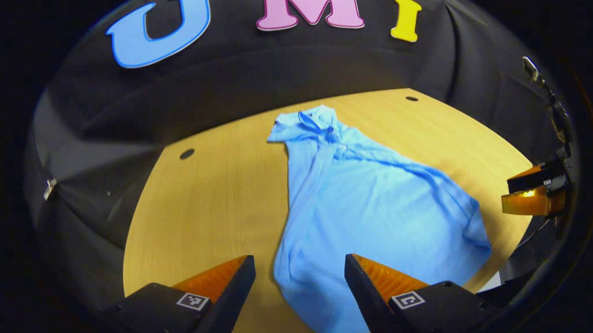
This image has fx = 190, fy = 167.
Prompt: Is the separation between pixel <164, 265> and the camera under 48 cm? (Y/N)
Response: Y

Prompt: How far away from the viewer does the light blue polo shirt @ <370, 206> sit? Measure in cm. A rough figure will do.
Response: 25 cm from the camera.

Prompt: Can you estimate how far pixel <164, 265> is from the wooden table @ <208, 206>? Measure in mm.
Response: My estimate is 154 mm.

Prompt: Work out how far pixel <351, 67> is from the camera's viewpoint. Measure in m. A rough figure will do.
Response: Depth: 0.55 m.

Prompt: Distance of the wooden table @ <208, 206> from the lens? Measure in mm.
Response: Roughly 304 mm.

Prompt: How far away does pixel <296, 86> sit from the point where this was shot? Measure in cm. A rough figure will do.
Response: Around 57 cm.

